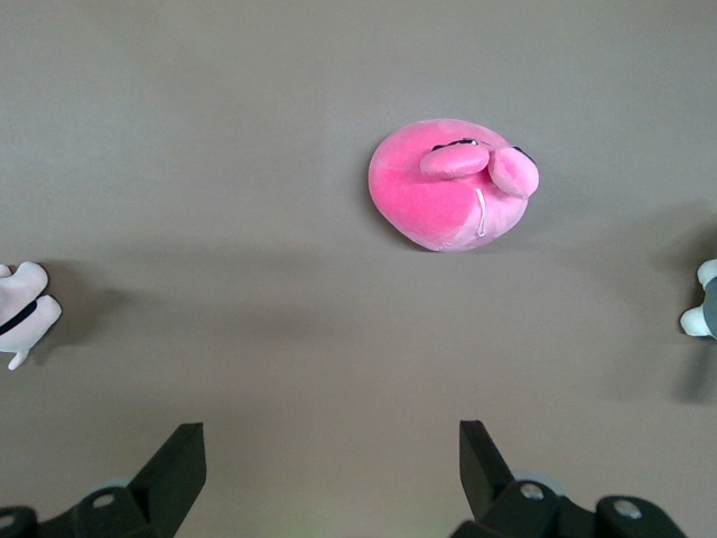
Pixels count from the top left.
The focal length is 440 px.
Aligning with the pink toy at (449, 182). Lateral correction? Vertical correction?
Right: 10.4 centimeters, up: 11.7 centimeters
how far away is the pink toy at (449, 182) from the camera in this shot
44.2 centimeters
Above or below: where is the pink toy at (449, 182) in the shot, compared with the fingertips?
Above
